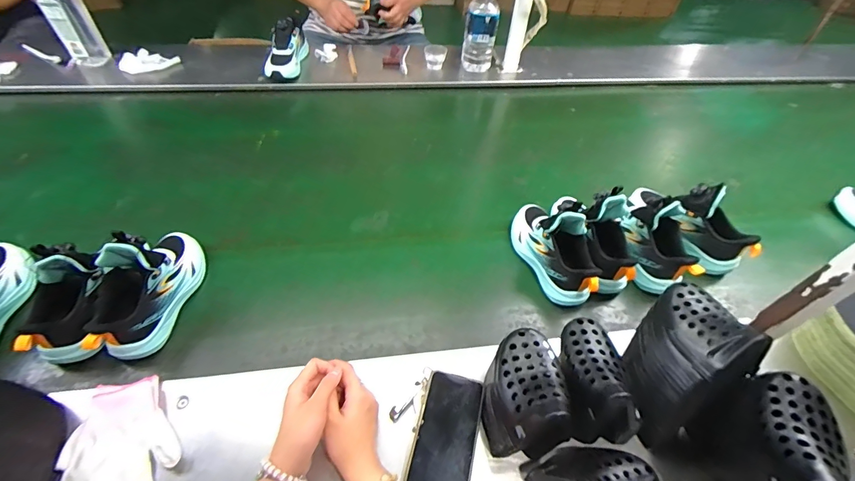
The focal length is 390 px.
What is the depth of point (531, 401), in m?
0.424
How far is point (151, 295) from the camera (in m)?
0.510
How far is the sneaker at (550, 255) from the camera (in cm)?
66.6
